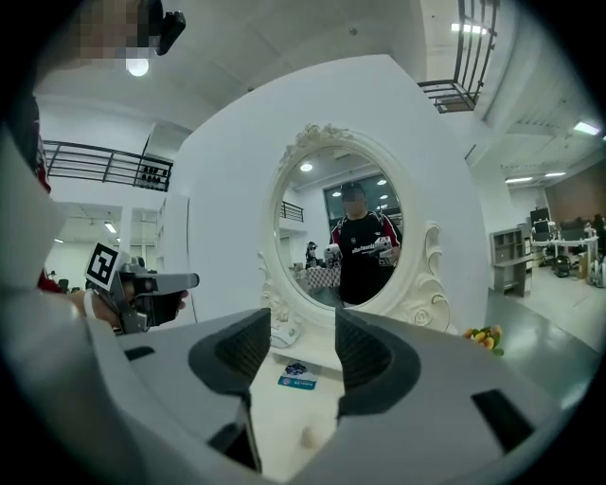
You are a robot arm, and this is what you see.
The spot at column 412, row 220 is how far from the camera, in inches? The depth is 12.3 inches.
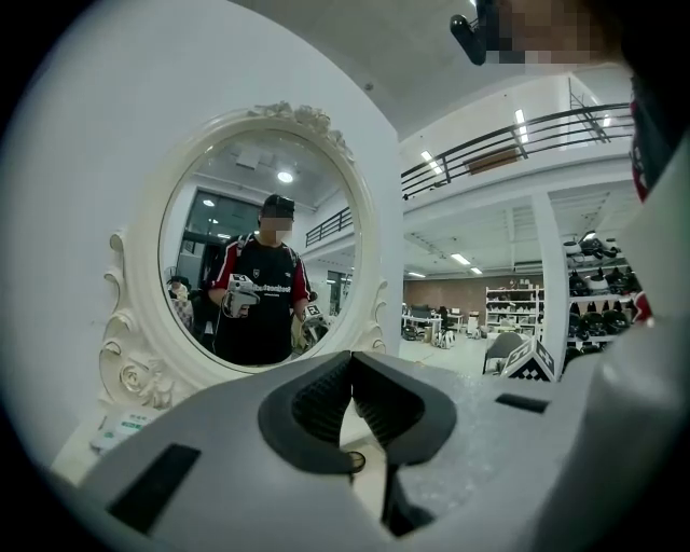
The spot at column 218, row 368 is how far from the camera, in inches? The depth is 8.7 inches.
